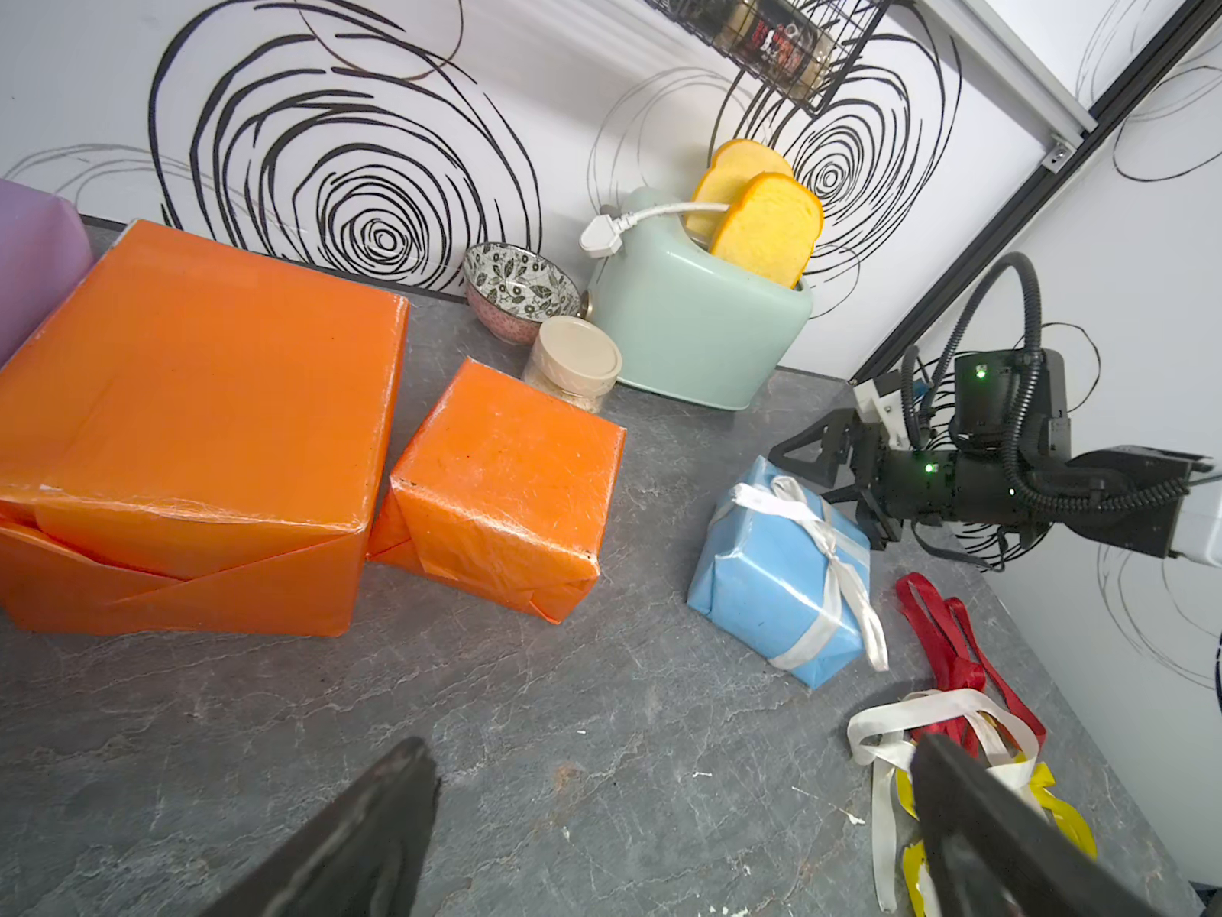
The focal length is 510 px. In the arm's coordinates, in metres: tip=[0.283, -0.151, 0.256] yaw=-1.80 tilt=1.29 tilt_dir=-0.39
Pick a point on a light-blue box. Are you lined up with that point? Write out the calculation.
Light-blue box: pixel (759, 581)
Spot straight below the gripper: (424, 912)
Error right in the image ≈ 0.173 m
Error up in the image ≈ 0.187 m
Image right, in the arm's axes = (cos(yaw), sin(yaw)) = (cos(-1.80), sin(-1.80)) = (-0.227, -0.974)
Image up, in the arm's axes = (-sin(yaw), cos(yaw)) = (0.974, -0.227)
Move = error right · image right + error up · image up = 0.173 · (-0.227, -0.974) + 0.187 · (0.974, -0.227) = (0.143, -0.211) m
Goal = tip + move = (0.283, -0.151) + (0.143, -0.211) = (0.426, -0.362) m
Distance to move = √(0.143² + (-0.211)²) = 0.255 m
Lined up (within 0.02 m)? 0.255 ≥ 0.02, so no
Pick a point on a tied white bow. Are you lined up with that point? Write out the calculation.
Tied white bow: pixel (779, 501)
Spot straight below the gripper: (424, 912)
Error right in the image ≈ 0.191 m
Error up in the image ≈ 0.255 m
Image right, in the arm's axes = (cos(yaw), sin(yaw)) = (cos(-1.80), sin(-1.80)) = (-0.227, -0.974)
Image up, in the arm's axes = (-sin(yaw), cos(yaw)) = (0.974, -0.227)
Move = error right · image right + error up · image up = 0.191 · (-0.227, -0.974) + 0.255 · (0.974, -0.227) = (0.205, -0.244) m
Goal = tip + move = (0.283, -0.151) + (0.205, -0.244) = (0.488, -0.395) m
Distance to move = √(0.205² + (-0.244)²) = 0.319 m
Lined up (within 0.02 m)? 0.319 ≥ 0.02, so no
